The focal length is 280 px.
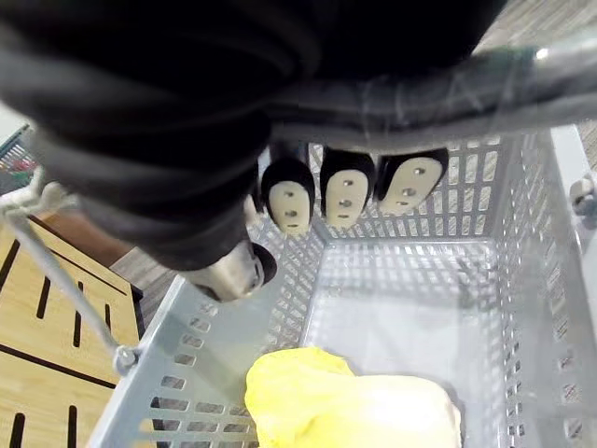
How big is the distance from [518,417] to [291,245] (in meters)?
0.247

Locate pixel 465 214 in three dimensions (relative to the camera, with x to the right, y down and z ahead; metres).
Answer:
(0.191, -0.023, 0.309)

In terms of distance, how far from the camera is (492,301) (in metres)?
0.300

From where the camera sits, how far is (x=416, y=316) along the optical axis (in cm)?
32.8

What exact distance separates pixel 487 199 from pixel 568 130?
175mm

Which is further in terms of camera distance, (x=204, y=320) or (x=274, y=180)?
(x=204, y=320)

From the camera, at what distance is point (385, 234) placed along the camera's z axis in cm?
38.7

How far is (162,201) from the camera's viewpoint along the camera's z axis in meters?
0.061

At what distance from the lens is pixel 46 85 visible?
1.71 inches

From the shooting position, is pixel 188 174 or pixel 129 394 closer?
pixel 188 174

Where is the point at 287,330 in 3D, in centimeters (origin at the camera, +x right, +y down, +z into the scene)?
(-0.4, 11.5, 34.0)

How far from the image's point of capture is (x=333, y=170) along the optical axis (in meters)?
0.090

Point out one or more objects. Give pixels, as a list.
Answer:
- yellow vegetable (354, 406)

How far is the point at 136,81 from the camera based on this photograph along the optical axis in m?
0.045

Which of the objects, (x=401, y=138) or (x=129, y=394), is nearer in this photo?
(x=401, y=138)

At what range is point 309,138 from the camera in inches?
2.71

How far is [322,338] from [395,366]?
0.091 meters

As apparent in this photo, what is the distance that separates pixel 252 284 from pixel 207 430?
0.646ft
